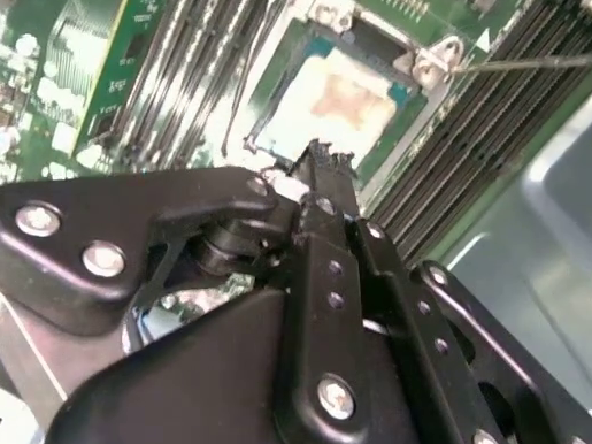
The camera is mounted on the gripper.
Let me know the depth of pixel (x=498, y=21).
It's roughly 17 centimetres from the lens.
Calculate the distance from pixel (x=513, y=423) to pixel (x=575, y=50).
It comes to 15 centimetres.
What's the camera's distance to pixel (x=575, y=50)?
18 centimetres.
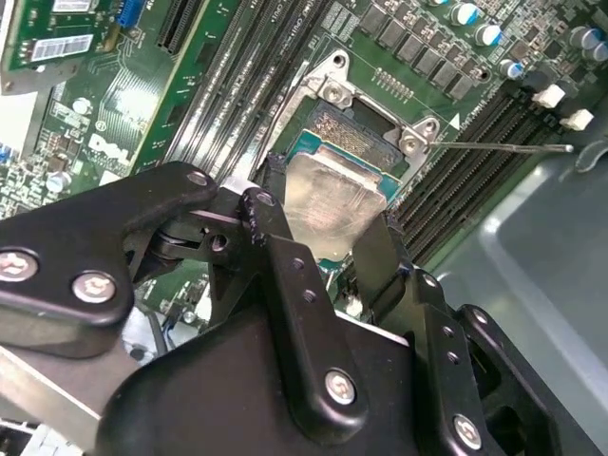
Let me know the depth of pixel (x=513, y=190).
It's roughly 21 centimetres from the lens.
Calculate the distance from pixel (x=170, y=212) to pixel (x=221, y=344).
It comes to 4 centimetres.
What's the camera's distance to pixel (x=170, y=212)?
9 centimetres.
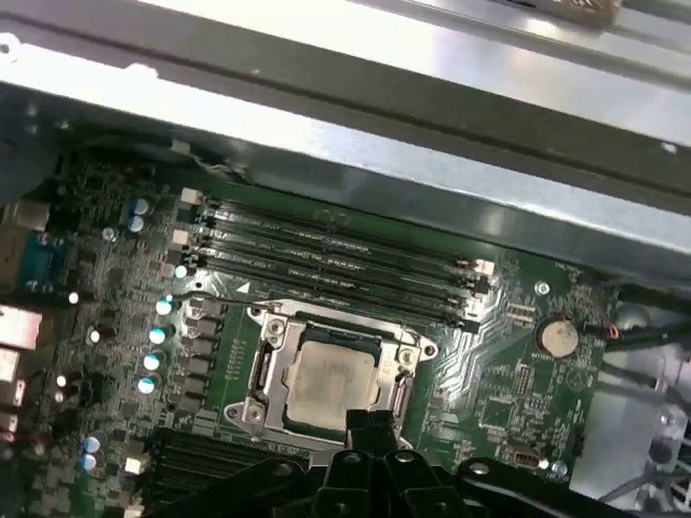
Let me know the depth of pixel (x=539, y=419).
It's roughly 23 centimetres from the lens.
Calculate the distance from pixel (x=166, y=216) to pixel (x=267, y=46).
It comes to 17 centimetres.
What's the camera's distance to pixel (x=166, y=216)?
22 centimetres.
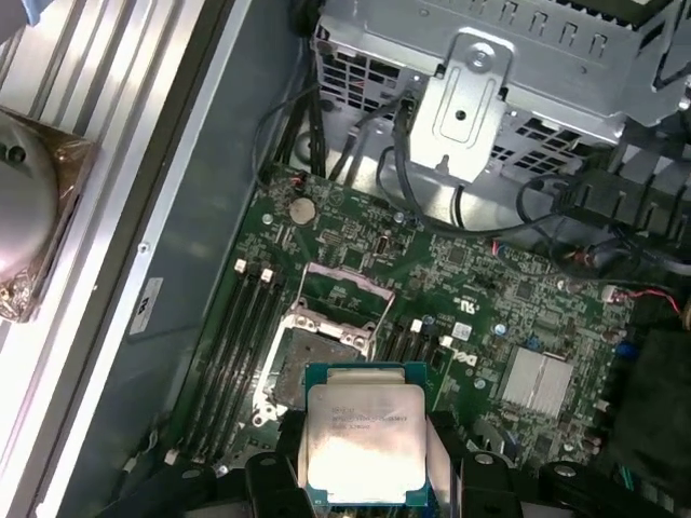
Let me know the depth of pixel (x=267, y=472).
It's roughly 11 centimetres from the lens.
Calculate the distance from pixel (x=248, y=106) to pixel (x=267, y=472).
It comes to 21 centimetres.
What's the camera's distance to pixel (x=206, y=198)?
24 centimetres.
